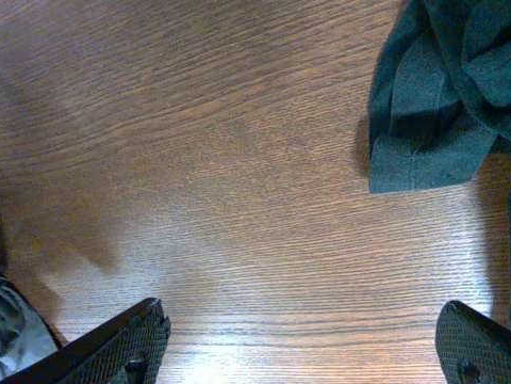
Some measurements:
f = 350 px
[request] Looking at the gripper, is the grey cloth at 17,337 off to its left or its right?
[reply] Left
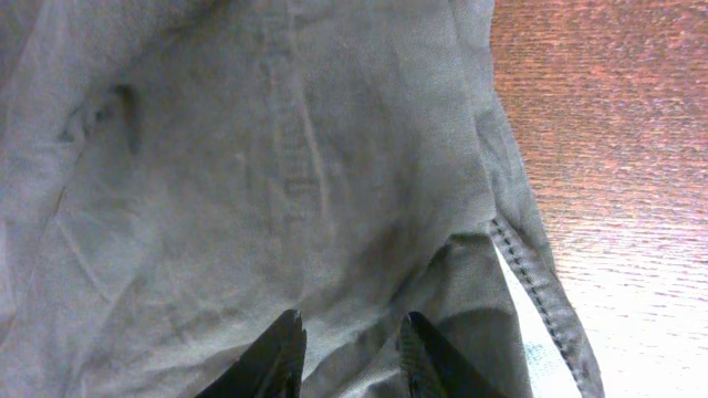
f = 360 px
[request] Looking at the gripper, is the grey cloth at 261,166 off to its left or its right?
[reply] Left
